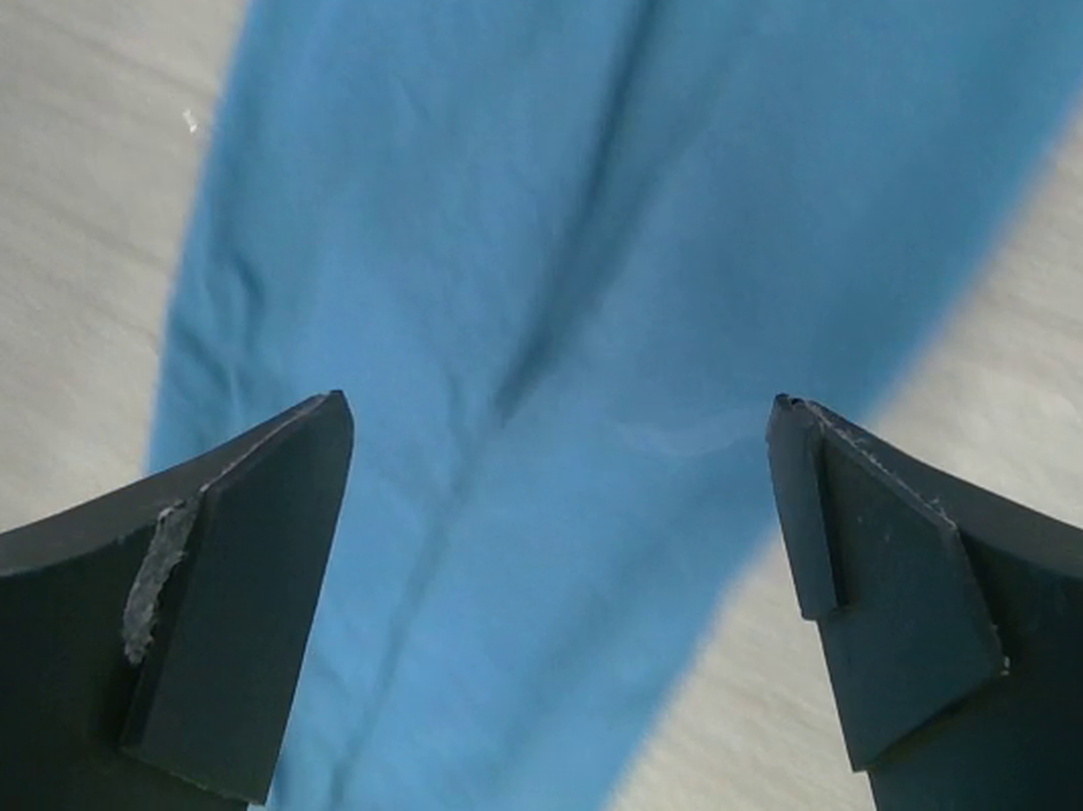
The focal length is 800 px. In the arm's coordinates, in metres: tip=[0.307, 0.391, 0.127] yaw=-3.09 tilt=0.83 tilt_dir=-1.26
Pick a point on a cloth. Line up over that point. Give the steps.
Cloth: at (614, 144)
Spot straight below the gripper: (651, 359)
Offset right in the image ≈ -0.012 m
Offset up in the image ≈ 0.066 m
Image right, in the arm's axes = (cos(yaw), sin(yaw)) = (cos(-3.09), sin(-3.09)) = (-0.999, -0.052)
Image up, in the arm's axes = (-sin(yaw), cos(yaw)) = (0.052, -0.999)
Move = offset right * image right + offset up * image up = -0.012 * (-0.999, -0.052) + 0.066 * (0.052, -0.999) = (0.015, -0.065) m
New position = tip + move = (0.307, 0.391) + (0.015, -0.065) = (0.322, 0.326) m
Length of the move = sqrt(0.015^2 + (-0.065)^2) = 0.067 m
Lined up already (within 0.02 m)? 0.067 >= 0.02, so no
